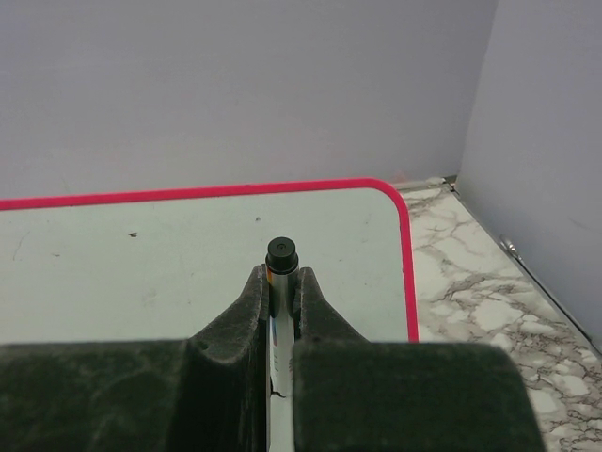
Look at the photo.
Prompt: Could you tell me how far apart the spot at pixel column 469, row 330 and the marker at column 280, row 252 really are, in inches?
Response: 14.5 inches.

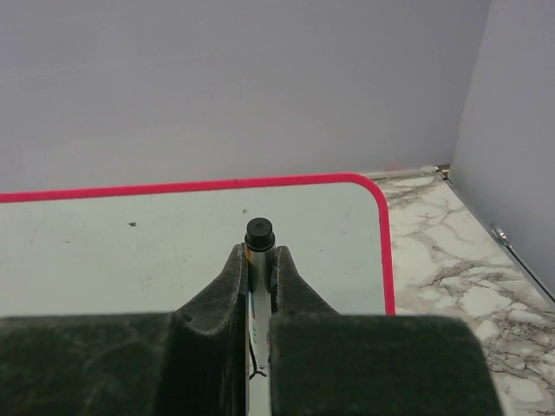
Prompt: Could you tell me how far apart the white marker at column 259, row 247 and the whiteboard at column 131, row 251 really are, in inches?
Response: 4.9 inches.

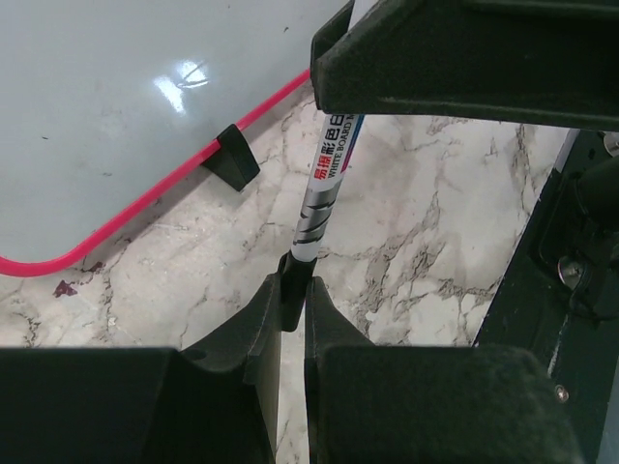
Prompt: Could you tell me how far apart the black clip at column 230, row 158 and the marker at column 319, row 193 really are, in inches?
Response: 3.7 inches.

